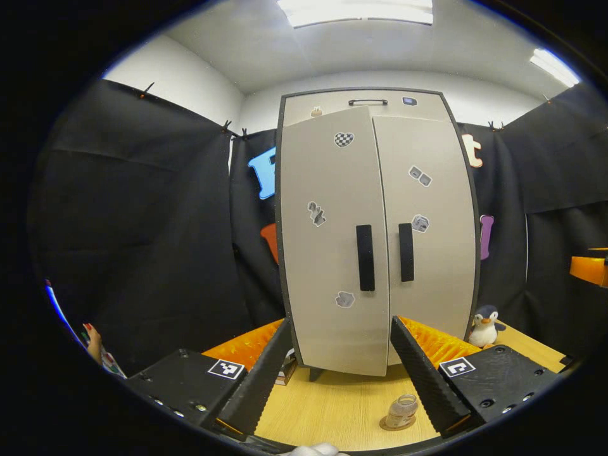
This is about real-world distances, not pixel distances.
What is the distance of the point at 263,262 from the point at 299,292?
70.5 centimetres

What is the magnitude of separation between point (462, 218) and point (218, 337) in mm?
1211

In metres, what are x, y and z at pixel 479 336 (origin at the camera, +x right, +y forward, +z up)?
(0.593, 0.406, -0.449)

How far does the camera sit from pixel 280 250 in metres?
0.496

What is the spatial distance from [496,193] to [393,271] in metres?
0.997

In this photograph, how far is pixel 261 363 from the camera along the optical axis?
8.7cm

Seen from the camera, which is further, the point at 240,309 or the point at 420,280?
the point at 240,309

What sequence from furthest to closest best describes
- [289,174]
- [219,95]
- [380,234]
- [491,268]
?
[219,95]
[491,268]
[289,174]
[380,234]

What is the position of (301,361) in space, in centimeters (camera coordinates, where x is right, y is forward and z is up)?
(-2.8, 48.4, -44.9)

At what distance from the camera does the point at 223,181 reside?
3.636 ft

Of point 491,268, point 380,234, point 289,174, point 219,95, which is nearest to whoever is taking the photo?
point 380,234

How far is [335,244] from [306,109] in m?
0.461

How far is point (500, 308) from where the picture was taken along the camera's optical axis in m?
0.678

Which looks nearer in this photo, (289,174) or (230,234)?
(289,174)

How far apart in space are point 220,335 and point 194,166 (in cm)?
101.1

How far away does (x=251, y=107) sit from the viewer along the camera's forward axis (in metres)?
1.695

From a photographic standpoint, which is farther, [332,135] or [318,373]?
[318,373]

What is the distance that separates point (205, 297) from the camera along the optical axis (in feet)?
2.920

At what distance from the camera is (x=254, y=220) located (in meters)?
1.154

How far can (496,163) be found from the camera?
714 millimetres

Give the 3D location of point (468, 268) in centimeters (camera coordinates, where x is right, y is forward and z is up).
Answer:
(39.5, 36.4, -11.4)

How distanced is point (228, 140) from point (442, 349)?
140.1 centimetres

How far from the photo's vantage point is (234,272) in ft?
3.616
